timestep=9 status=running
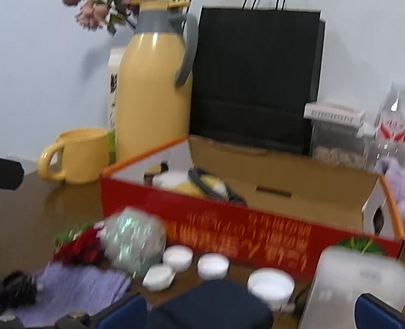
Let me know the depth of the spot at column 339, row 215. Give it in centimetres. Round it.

45 cm.

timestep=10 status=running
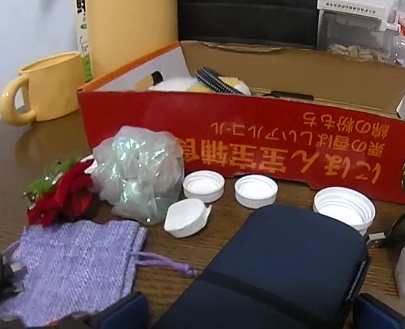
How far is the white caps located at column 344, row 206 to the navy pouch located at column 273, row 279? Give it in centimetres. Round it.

9 cm.

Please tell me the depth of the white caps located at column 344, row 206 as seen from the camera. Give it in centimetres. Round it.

19 cm.

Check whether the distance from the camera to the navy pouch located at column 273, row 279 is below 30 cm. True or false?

True.

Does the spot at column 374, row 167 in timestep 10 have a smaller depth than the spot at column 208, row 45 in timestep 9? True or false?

True.

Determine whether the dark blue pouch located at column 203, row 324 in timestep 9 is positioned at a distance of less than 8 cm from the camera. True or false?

False.

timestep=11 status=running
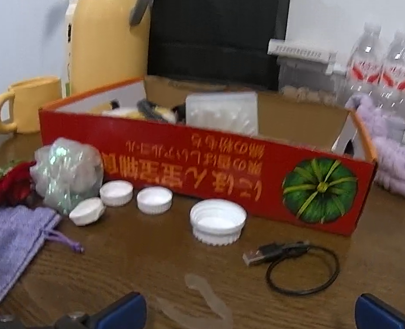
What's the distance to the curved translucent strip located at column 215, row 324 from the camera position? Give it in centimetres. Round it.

16 cm.

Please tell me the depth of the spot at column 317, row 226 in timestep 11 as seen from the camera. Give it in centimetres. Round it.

25 cm.

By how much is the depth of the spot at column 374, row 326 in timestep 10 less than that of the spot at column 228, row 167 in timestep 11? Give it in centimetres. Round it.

16 cm.

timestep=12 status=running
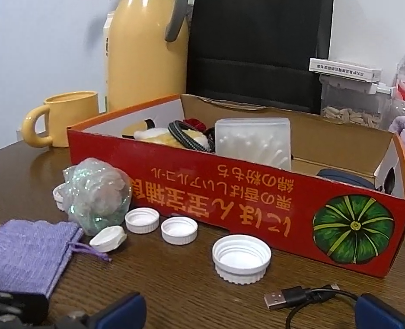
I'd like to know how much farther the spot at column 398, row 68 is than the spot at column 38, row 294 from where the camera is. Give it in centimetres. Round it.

32 cm.

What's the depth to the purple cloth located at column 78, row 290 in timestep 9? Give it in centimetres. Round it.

26 cm.

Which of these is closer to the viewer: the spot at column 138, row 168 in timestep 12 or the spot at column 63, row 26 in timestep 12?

The spot at column 138, row 168 in timestep 12.

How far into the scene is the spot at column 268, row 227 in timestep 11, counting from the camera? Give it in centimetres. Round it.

25 cm.

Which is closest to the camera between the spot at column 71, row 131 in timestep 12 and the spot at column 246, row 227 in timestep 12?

The spot at column 246, row 227 in timestep 12.

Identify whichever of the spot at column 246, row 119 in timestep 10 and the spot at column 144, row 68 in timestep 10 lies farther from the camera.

The spot at column 144, row 68 in timestep 10.

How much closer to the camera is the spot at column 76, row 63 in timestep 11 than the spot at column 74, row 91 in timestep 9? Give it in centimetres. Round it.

48 cm.

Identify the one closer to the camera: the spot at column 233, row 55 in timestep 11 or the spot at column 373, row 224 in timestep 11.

The spot at column 373, row 224 in timestep 11.

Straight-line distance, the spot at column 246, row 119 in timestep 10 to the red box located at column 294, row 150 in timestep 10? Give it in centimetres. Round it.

4 cm.

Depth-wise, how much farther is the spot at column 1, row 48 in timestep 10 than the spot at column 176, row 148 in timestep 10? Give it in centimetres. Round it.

64 cm.

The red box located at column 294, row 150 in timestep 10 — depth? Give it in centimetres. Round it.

22 cm.

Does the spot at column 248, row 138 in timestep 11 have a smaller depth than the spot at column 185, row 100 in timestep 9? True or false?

True.

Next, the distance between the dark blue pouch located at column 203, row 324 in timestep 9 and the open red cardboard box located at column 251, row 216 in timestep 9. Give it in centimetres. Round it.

12 cm.

